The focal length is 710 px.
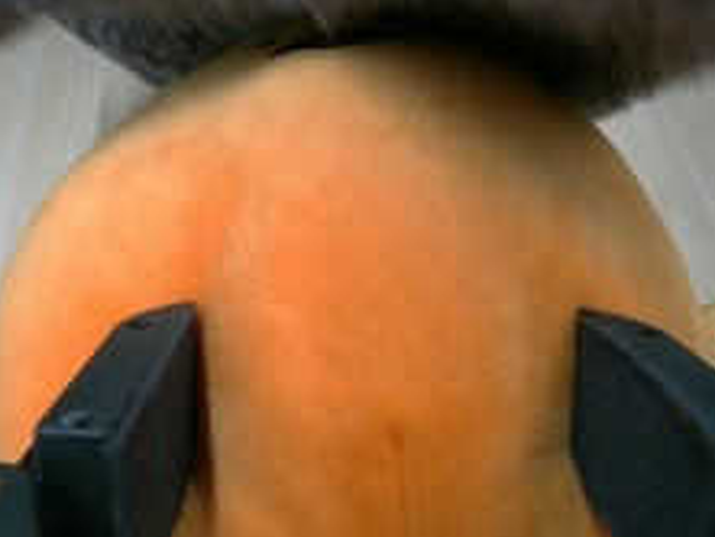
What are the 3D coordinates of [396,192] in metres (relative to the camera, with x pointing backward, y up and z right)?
(-0.087, 0.009, 0.005)

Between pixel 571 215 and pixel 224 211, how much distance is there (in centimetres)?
4.5

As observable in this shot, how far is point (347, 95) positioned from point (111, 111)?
17.3cm

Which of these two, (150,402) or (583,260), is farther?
(583,260)

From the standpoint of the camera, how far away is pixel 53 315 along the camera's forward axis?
0.09m

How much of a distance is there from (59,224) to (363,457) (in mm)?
53

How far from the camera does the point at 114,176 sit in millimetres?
95

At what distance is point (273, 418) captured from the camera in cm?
8.2

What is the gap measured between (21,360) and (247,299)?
0.03 meters

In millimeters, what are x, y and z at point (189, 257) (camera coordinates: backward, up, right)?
(-90, 1, -22)

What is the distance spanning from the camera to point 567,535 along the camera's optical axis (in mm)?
86

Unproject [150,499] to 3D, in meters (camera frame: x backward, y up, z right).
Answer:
(-0.070, -0.024, -0.021)

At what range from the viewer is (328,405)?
8.1 cm

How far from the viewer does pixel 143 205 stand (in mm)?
92

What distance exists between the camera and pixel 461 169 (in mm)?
89

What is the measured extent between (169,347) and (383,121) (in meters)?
0.04

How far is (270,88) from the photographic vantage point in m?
0.09

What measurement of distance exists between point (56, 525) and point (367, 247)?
4.5 cm

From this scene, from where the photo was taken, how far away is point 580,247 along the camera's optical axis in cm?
9.3
